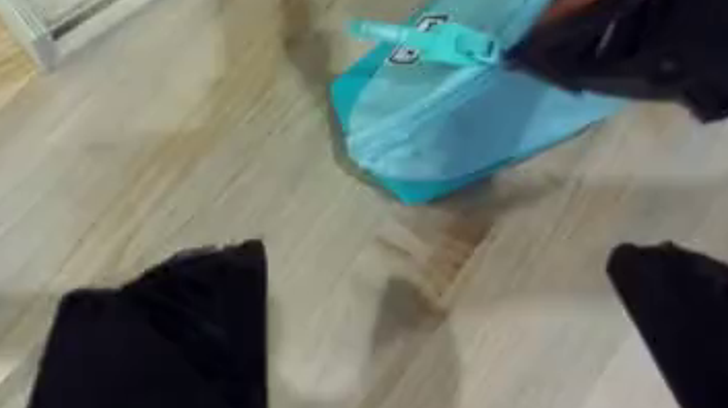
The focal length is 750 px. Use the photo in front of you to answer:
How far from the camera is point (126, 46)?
1.224 feet

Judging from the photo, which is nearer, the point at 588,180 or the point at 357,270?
the point at 357,270

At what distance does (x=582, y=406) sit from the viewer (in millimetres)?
400

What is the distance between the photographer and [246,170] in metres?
0.377

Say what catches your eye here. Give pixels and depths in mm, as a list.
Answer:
- bag (483, 106): 336 mm

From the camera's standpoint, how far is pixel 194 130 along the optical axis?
0.374 m

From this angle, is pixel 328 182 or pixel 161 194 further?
pixel 328 182

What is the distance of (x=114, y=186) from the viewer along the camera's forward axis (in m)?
0.357

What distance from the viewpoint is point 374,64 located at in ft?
1.241

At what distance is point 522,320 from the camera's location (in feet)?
1.315

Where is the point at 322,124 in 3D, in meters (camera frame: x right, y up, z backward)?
(-0.022, 0.042, -0.393)

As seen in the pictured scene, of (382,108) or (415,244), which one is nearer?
(382,108)

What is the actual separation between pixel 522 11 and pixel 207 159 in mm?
163

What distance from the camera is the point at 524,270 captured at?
40.7cm

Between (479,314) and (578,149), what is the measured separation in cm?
11.0

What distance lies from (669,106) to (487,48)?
18.3 cm

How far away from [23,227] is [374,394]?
0.617ft

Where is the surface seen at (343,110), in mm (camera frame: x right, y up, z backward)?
(-11, 47, -378)
